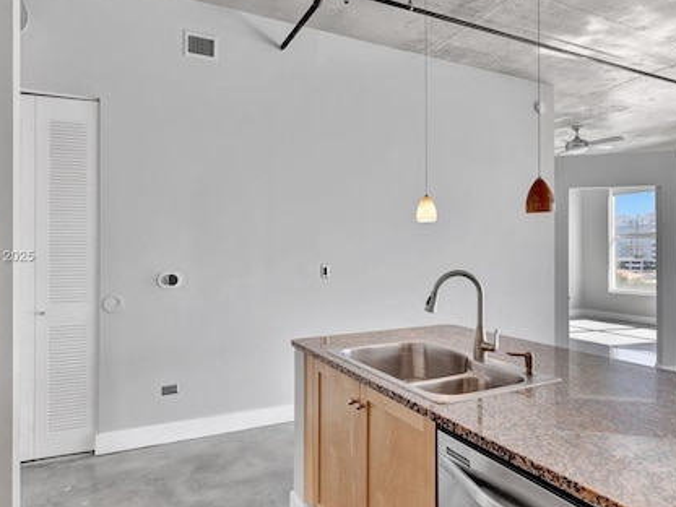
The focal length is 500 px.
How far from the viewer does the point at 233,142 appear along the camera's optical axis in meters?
3.99

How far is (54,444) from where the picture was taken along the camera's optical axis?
3442 millimetres

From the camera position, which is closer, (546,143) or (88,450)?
(88,450)

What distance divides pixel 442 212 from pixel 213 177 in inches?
91.3

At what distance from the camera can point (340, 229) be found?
446 centimetres

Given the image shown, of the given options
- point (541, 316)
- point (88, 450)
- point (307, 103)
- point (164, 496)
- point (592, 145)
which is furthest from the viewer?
point (592, 145)

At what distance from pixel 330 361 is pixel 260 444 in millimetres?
1868

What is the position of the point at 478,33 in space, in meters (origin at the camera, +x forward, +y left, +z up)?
(4.47, -1.26, 1.97)

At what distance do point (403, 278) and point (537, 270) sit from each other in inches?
72.9

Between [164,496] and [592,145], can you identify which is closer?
[164,496]

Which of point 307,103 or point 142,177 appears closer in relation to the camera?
point 142,177

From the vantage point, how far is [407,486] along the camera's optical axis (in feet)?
5.39

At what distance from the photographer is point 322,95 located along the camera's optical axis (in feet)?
14.4

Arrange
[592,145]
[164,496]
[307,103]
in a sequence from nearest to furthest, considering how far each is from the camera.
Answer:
[164,496]
[307,103]
[592,145]

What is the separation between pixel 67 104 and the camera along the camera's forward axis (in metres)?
3.50

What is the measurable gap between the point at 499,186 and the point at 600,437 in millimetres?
4456

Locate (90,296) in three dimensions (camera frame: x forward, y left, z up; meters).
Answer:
(3.56, 1.75, -0.31)

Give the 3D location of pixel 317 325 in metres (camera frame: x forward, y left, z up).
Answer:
(4.36, 0.17, -0.63)

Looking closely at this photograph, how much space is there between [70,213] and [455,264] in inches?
136

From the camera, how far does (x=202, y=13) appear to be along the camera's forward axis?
3919 mm

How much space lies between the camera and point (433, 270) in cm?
494

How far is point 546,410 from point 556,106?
20.1 ft

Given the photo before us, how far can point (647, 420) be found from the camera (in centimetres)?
137
